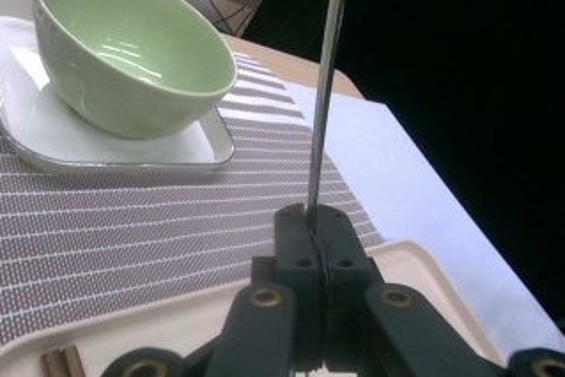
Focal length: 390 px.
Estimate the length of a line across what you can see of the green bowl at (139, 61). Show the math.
Physical size ~ 11.3 cm
Edges: (46, 69), (236, 69)
Size in pixels = 236 - 46 = 190 px
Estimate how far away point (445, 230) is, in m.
0.47
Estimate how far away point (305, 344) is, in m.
0.08
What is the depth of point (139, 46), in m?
0.28
